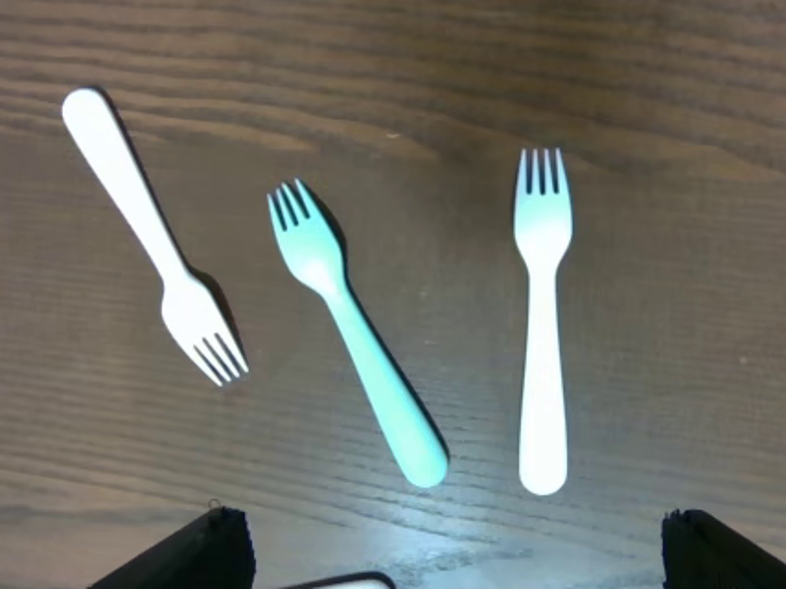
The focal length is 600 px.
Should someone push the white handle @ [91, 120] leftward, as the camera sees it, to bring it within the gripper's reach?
no
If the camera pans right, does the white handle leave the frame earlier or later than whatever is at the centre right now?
earlier
